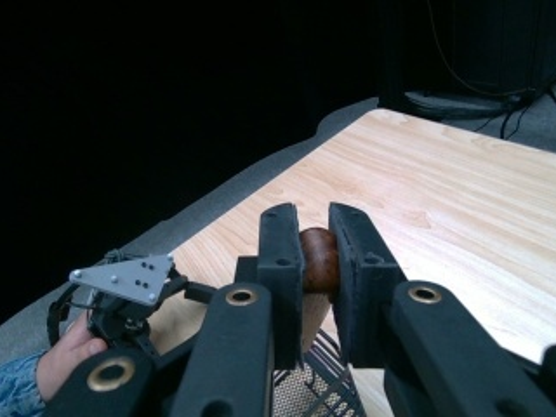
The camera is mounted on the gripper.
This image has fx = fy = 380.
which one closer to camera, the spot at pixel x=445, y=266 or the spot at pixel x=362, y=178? The spot at pixel x=445, y=266.
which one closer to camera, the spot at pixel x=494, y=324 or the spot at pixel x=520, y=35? The spot at pixel x=494, y=324.
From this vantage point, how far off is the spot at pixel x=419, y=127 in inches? Approximately 22.8 inches.
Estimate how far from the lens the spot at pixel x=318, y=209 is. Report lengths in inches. Approximately 20.2 inches.
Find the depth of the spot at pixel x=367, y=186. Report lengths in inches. Approximately 20.3 inches.
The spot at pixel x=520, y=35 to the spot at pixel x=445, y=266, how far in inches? Approximately 53.6 inches.
